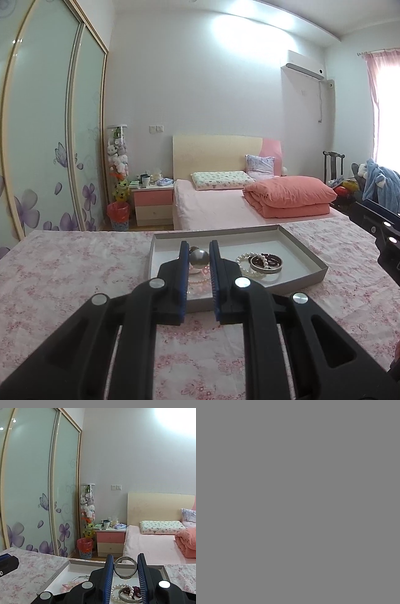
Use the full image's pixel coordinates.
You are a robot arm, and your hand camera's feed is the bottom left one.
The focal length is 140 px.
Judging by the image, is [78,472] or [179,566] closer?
[179,566]

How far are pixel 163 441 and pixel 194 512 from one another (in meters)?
1.356

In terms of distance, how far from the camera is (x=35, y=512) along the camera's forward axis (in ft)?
4.678

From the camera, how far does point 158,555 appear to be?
1150 mm

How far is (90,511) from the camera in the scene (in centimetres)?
229.0

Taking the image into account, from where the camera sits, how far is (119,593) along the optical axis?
291mm

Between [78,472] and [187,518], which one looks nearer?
[187,518]

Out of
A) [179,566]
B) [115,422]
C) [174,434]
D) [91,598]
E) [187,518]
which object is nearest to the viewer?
[91,598]

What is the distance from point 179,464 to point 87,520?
1.865 metres

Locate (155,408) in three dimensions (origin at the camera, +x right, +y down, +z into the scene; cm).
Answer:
(96.8, -195.8, 208.1)

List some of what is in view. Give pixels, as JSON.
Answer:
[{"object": "pearl bracelet", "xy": [113, 596]}, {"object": "silver ring", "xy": [125, 567]}]

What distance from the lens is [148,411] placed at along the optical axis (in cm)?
212.2

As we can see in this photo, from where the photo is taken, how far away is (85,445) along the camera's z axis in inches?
96.94

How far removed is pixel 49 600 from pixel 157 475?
2409mm

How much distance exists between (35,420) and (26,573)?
1.505 m

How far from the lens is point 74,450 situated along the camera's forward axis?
7.483 ft

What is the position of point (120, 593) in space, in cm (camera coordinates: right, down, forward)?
(4.9, 22.1, 30.2)

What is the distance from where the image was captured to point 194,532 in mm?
1067
